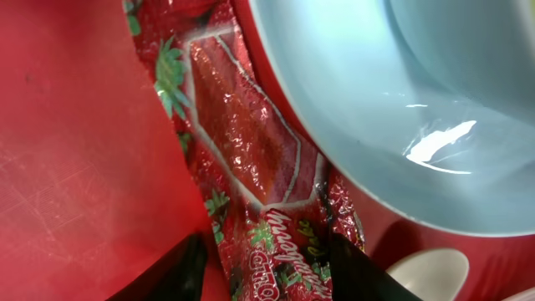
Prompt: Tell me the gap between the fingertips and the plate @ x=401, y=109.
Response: 2.7 in

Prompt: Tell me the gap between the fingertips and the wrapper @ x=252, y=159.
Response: 1.3 in

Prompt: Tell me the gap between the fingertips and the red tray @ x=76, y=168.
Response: 2.7 in

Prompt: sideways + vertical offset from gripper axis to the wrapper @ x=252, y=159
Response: left: 0.2 in, up: 1.2 in

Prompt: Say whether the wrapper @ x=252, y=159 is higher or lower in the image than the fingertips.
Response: higher

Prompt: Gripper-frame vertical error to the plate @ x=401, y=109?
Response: up: 1.7 in

